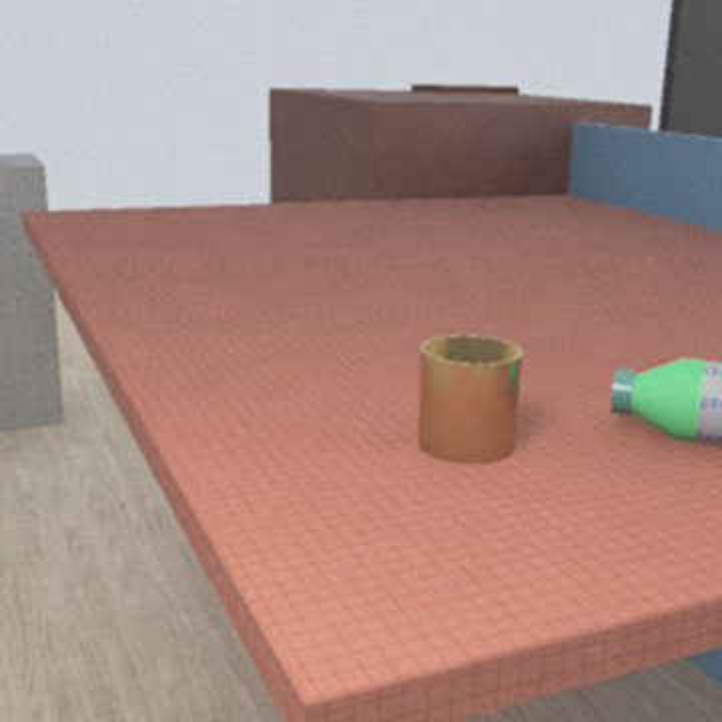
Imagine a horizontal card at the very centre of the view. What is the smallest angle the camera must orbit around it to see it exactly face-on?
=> About 73°
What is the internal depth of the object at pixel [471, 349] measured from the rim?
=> About 2.2 inches
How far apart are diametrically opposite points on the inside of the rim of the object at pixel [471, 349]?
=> About 2.4 inches
